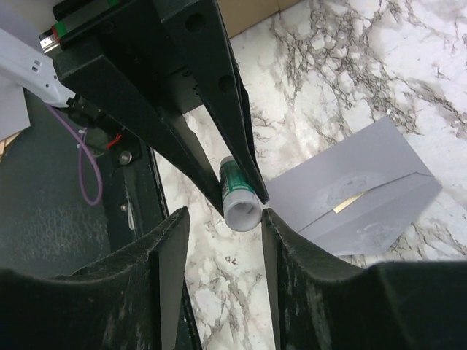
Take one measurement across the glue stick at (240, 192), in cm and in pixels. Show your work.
Real span ≈ 1.8 cm
Opposite edges: (222, 195), (254, 191)
Span in pixels = sqrt((254 - 222)^2 + (195 - 191)^2) = 32 px
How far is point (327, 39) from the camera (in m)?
0.490
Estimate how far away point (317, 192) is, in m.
0.436
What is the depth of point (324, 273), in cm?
6.7
